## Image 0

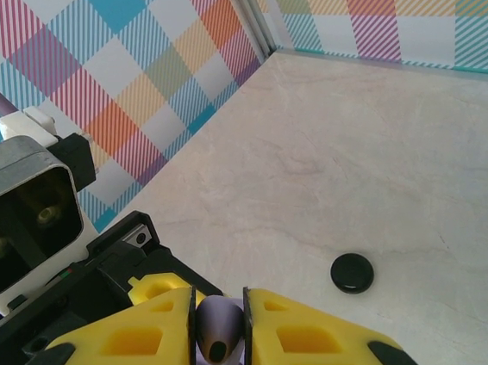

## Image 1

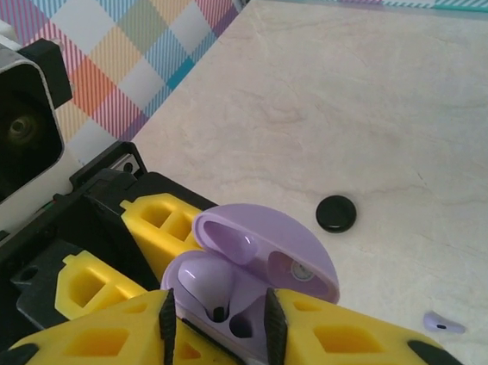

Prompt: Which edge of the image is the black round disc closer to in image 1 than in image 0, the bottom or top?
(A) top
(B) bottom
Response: (A) top

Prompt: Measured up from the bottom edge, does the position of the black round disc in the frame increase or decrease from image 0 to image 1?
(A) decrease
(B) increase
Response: (B) increase

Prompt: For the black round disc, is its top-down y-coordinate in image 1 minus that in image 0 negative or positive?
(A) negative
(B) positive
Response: (A) negative

